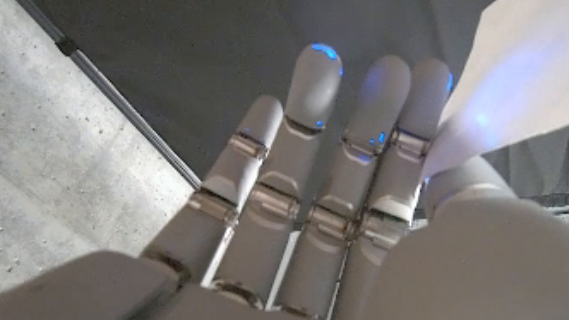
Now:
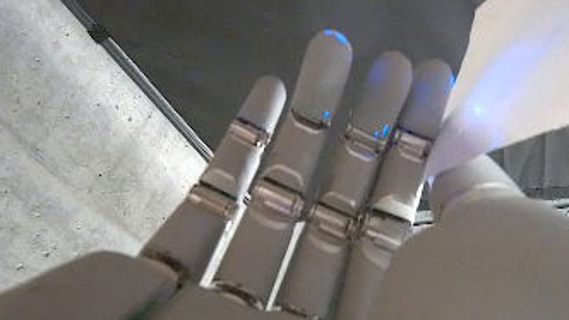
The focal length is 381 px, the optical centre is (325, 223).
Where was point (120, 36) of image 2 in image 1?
[90, 49]
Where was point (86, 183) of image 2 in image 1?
[53, 196]
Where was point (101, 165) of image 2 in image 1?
[70, 177]
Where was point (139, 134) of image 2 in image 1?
[110, 146]
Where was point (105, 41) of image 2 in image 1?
[74, 54]
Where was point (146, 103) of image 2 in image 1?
[117, 115]
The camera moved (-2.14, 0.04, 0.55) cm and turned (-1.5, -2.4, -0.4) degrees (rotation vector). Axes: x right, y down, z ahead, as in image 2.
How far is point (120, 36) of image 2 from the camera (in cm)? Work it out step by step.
Match in image 1: (90, 49)
Lens distortion: small, but non-square pixels can throw off triangulation
Estimated depth ≈ 66.5 cm
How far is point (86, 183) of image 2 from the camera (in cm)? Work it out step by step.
Match in image 1: (53, 196)
Lens distortion: small
Corrected for the turn = (53, 196) rotated by (1.5, 2.4, 0.4) degrees = (76, 185)
Parallax in x = 76 - 86 = -10 px
Pixels from centre = 76 - 325 = -249 px
Depth = (focal length · move right - pixels from centre · move ahead) / parallax = (381 · (-2.14) - (-249) · 0.55) / (-10) = (-815.34 - (-136.95)) / (-10) = -678.39 / (-10) = 67.8 cm
